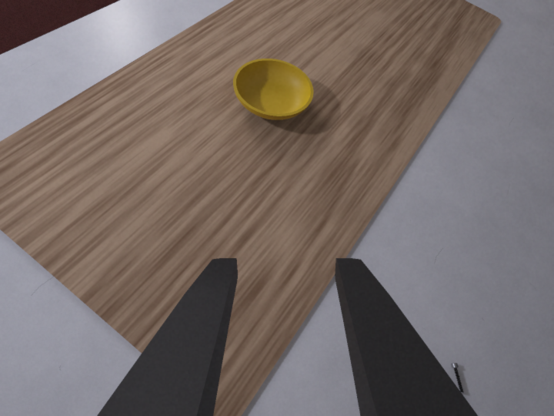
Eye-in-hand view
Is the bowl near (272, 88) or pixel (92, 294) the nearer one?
Pixel (92, 294) sits closer.
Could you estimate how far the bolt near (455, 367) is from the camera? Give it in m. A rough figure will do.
The bolt near (455, 367) sits about 0.26 m away.
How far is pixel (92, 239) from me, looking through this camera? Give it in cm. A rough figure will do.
Approximately 27 cm.
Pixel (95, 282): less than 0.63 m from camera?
yes
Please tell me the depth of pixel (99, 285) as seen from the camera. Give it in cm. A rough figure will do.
I'd say 25 cm.
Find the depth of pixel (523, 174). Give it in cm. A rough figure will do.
It's 38 cm away.
